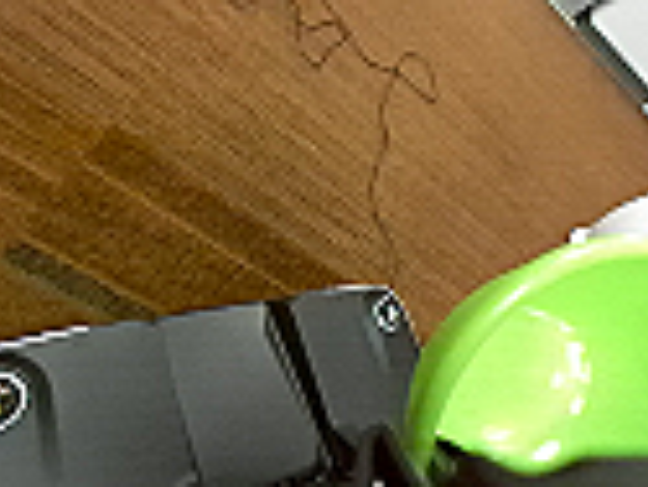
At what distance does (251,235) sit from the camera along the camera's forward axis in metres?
1.03

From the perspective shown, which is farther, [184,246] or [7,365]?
[184,246]

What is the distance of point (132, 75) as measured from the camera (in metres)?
0.99

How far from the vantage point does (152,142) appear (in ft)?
3.17

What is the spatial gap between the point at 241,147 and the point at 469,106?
1144mm

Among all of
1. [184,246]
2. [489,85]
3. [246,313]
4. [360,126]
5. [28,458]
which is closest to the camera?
[28,458]

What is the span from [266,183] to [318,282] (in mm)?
261

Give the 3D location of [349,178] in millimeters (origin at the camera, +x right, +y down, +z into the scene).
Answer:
(71, -178, 1288)

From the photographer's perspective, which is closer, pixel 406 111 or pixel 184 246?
pixel 184 246

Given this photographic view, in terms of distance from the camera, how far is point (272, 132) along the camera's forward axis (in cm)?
117.3

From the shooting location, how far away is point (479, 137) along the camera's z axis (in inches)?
72.39

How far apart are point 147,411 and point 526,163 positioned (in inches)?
75.05

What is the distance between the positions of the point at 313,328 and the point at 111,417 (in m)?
0.29

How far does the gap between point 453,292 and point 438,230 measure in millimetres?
198

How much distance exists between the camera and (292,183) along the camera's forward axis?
1.16 metres

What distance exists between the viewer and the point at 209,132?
3.478 ft

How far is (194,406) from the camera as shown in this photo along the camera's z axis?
0.57 metres

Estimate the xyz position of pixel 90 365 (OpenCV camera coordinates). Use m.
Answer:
(-0.253, 0.132, 0.509)

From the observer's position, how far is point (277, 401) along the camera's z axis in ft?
2.08

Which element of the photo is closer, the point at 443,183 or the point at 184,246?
the point at 184,246

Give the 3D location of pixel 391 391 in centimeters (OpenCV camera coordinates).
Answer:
(10.6, 23.2, 73.9)

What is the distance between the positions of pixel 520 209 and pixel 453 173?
1.273 ft

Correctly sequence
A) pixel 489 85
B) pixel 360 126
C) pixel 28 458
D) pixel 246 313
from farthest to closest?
pixel 489 85, pixel 360 126, pixel 246 313, pixel 28 458
